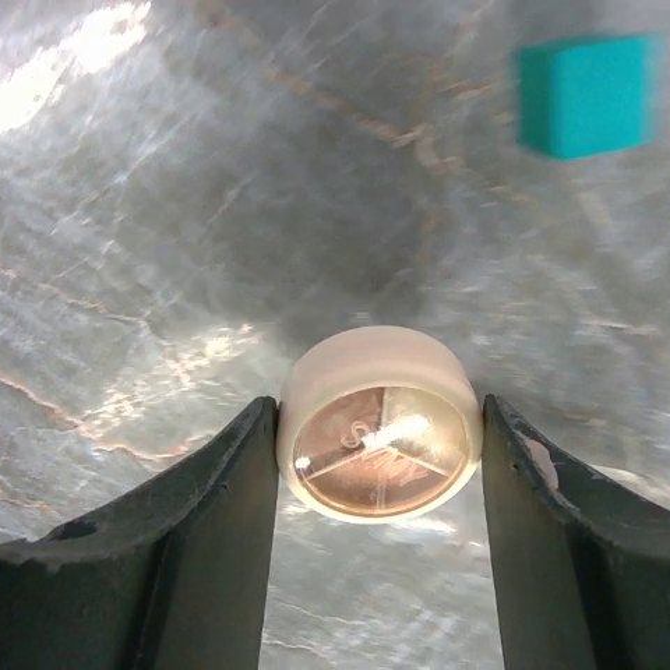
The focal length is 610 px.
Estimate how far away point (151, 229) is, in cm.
15.5
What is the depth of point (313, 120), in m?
0.152
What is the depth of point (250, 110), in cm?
14.8
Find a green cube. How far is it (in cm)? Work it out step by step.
Position in the image: (582, 73)
Endpoints: (520, 99), (650, 96)
Size in the image = sqrt((650 - 520)**2 + (99 - 96)**2) = 130 px
Physical size ~ 3.1 cm
Depth = focal length * physical size / size in the image = 610 * 3.1 / 130 = 14.5 cm
